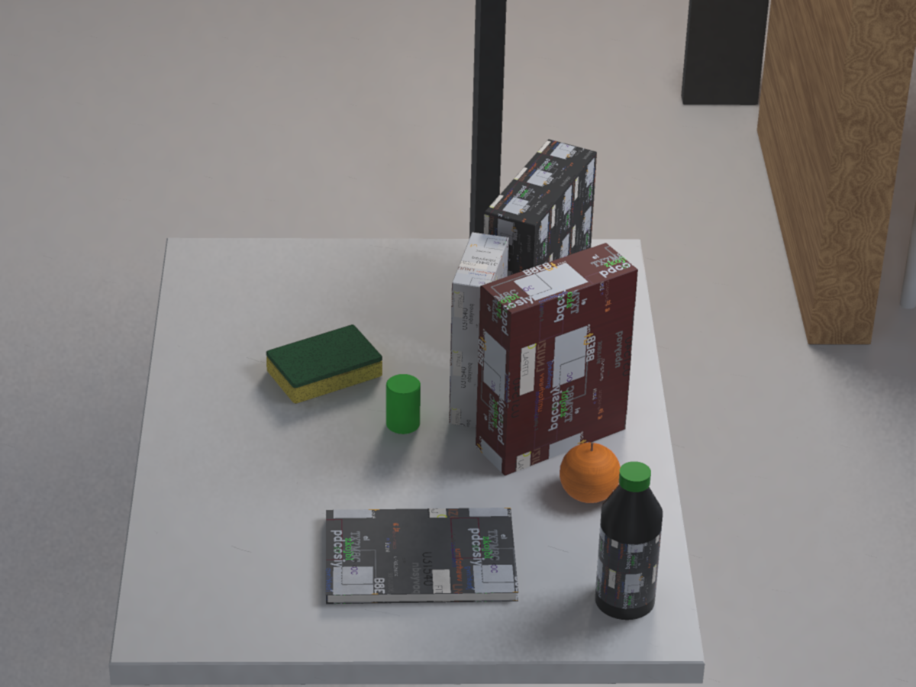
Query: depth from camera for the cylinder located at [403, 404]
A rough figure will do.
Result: 253 cm
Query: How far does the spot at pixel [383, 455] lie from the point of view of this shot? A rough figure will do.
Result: 253 cm
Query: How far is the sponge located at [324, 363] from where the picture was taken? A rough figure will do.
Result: 261 cm
